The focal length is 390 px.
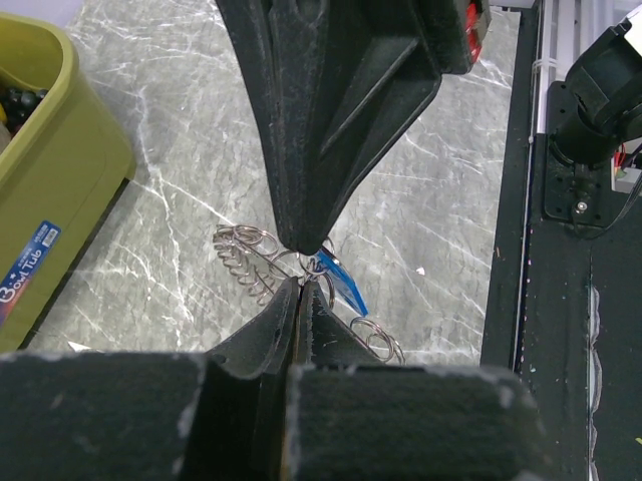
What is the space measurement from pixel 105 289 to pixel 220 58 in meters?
0.37

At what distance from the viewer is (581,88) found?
37.3 cm

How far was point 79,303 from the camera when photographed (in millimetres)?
449

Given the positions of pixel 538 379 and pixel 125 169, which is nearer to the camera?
pixel 538 379

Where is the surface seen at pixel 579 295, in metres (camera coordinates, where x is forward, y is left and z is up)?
(0.400, -0.267, -0.054)

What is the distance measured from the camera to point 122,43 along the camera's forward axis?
61.3cm

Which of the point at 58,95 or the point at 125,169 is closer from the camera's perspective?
the point at 58,95

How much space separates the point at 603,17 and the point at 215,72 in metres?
0.55

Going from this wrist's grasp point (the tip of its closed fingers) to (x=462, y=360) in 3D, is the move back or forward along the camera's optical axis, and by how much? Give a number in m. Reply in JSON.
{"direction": "forward", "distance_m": 0.240}

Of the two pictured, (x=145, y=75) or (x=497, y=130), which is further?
(x=145, y=75)

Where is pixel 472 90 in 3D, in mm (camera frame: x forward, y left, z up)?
(518, -203, 202)

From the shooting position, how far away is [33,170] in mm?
355

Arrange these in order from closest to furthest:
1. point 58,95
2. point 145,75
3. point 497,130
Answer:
1. point 58,95
2. point 497,130
3. point 145,75

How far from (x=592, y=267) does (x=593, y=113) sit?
15.6 cm

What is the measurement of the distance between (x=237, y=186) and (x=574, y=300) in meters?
0.40

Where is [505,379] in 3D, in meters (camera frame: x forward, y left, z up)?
(0.033, -0.016, -0.011)

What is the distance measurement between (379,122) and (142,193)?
436 millimetres

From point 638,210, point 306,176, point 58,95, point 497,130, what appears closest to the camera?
point 306,176

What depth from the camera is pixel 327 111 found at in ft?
0.38

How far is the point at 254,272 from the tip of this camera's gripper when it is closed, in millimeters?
303

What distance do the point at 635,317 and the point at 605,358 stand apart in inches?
2.16

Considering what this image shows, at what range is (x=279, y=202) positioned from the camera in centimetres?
13.1

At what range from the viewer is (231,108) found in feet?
1.78

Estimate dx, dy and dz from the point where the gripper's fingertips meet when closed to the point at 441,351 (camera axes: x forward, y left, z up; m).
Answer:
(0.245, -0.129, -0.091)

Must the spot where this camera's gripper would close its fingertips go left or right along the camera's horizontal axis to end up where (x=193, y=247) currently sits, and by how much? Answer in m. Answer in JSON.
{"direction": "left", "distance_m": 0.144}

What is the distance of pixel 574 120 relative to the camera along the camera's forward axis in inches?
16.48

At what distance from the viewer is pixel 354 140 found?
13.4 centimetres
